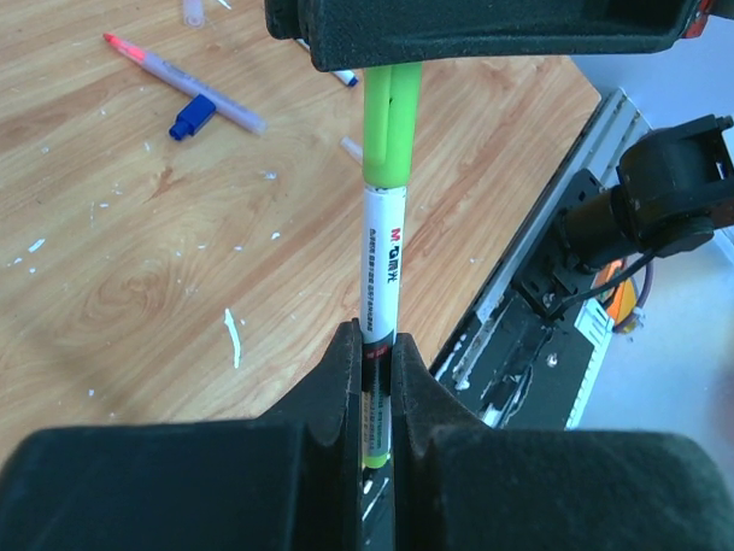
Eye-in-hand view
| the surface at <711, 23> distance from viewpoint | 52.8 centimeters. |
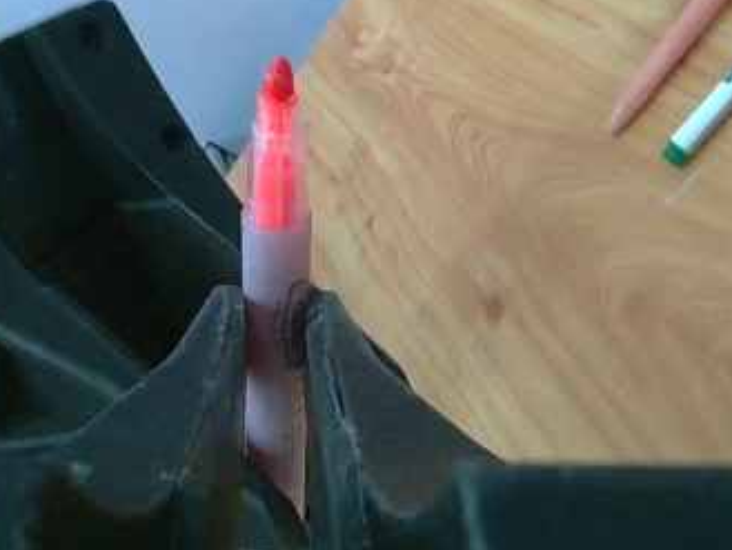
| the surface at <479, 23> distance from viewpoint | 51.8 centimeters. |
